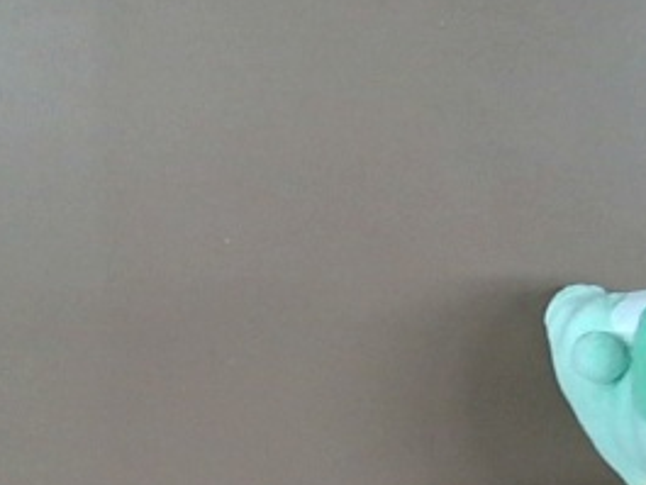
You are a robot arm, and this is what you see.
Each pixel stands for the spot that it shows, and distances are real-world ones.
Measured point to point, the point at (x=191, y=252) and the point at (x=164, y=456) are 0.12 metres apart.
The distance from the point at (x=254, y=130) to the point at (x=493, y=159) is 0.13 metres.
The camera sees the point at (x=254, y=130) at a depth of 0.53 metres.
Between the point at (x=227, y=320) and the point at (x=457, y=137), the distance is 0.16 metres.
The point at (x=615, y=237) is at a depth of 0.54 metres.
